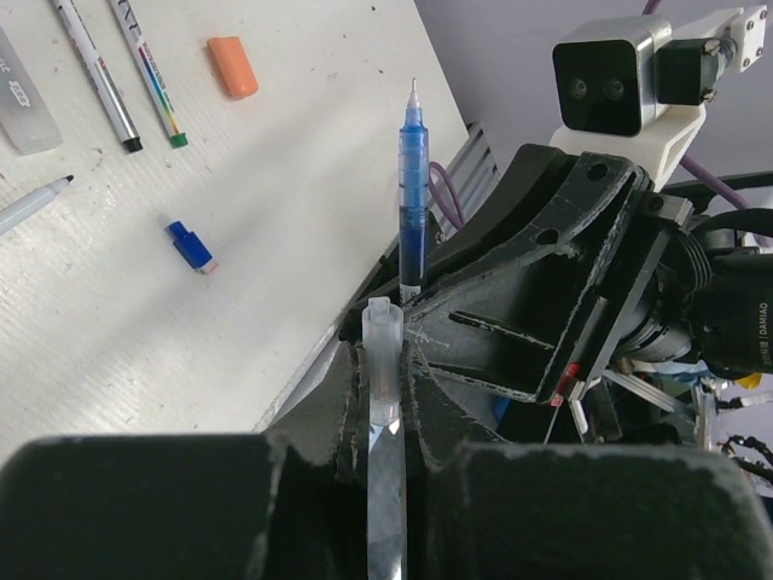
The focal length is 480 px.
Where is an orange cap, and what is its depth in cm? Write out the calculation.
Location: (230, 54)
Opposite edges: (220, 71), (248, 59)
Size in the image = sqrt((248 - 220)^2 + (71 - 59)^2) = 30 px
Actual size ≈ 2.3 cm
Distance from the camera = focal length * actual size / size in the image = 480 * 2.3 / 30 = 36.8 cm
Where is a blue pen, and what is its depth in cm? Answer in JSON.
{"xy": [414, 135], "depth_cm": 14.5}
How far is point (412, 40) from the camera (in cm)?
55.5
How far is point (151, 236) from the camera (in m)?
0.31
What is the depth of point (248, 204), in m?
0.37
